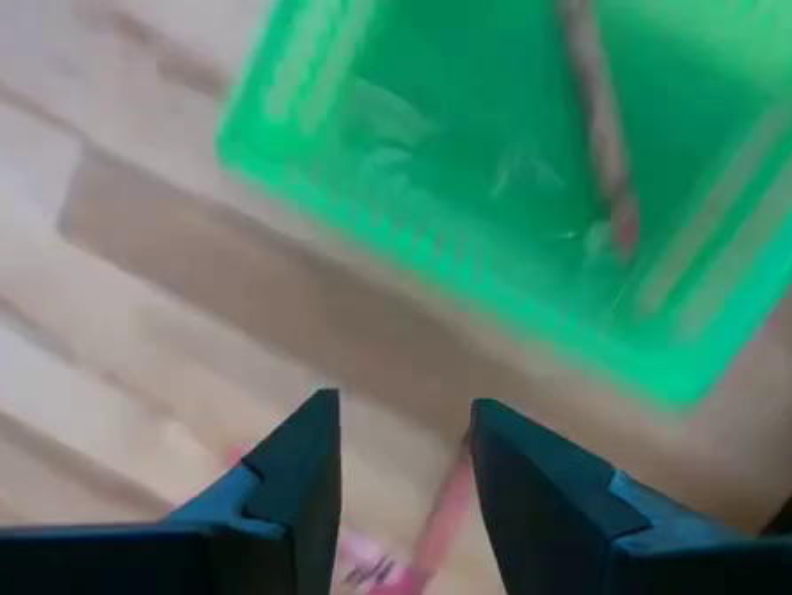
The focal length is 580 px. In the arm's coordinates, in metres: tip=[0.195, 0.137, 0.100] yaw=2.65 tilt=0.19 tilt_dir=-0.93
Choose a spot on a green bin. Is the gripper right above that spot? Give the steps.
Green bin: pixel (403, 121)
Spot straight below the gripper: (448, 287)
Gap right in the image ≈ -0.017 m
Gap up in the image ≈ 0.059 m
Image right, in the arm's axes = (cos(yaw), sin(yaw)) = (cos(2.65), sin(2.65)) = (-0.882, 0.472)
Image up, in the arm's axes = (-sin(yaw), cos(yaw)) = (-0.472, -0.882)
Move = gap right × image right + gap up × image up = -0.017 × (-0.882, 0.472) + 0.059 × (-0.472, -0.882) = (-0.013, -0.060) m
New position = tip + move = (0.195, 0.137) + (-0.013, -0.060) = (0.182, 0.077) m
Length of the move = √((-0.013)² + (-0.060)²) = 0.061 m
Lined up (within 0.02 m)? 0.061 ≥ 0.02, so no
